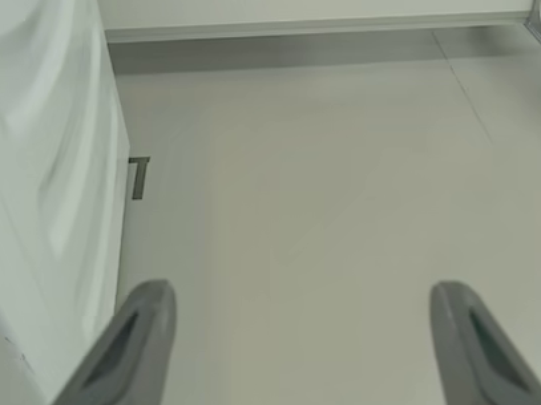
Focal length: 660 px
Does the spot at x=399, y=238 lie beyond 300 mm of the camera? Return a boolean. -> true
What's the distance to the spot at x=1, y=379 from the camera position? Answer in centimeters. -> approximately 34.5 cm
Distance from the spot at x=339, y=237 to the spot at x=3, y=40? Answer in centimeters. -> approximately 39.7 cm
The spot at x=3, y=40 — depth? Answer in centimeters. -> approximately 35.5 cm
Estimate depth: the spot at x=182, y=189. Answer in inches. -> approximately 28.7 in
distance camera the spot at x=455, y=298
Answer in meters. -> approximately 0.099 m
